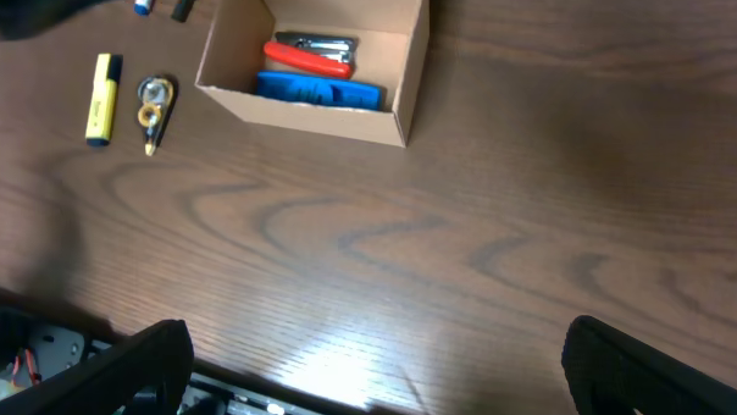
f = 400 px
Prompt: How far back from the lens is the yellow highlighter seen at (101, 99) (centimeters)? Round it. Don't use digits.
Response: Forty-eight centimetres

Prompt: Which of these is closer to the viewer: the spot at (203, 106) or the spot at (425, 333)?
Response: The spot at (425, 333)

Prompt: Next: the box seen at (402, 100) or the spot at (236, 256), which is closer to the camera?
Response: The box seen at (402, 100)

